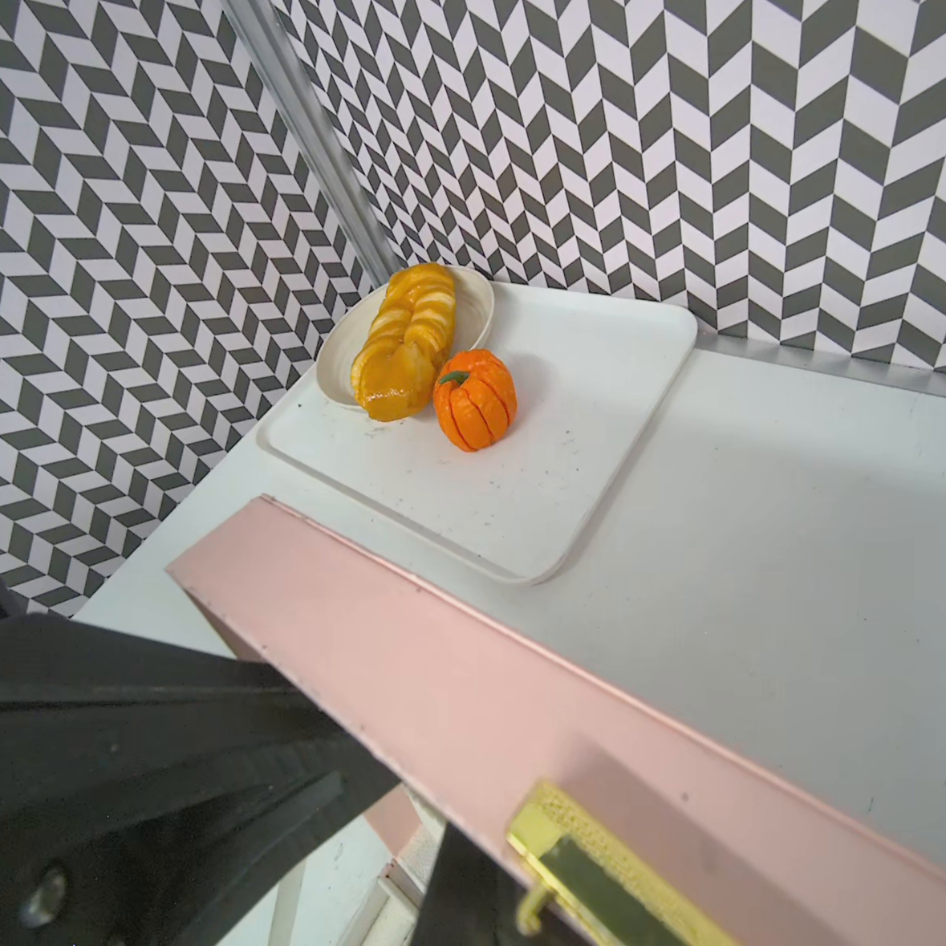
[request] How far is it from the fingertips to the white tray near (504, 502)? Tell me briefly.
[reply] 0.308 m, roughly.
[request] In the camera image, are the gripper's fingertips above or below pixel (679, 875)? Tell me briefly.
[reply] The gripper's fingertips appear above pixel (679, 875) in the camera image.
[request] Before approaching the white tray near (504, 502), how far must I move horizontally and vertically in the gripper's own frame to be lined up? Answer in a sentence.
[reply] It's 0.031 m right and 0.105 m down in the gripper's frame.
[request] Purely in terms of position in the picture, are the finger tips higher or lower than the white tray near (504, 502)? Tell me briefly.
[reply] In the picture, the finger tips appear lower than the white tray near (504, 502).
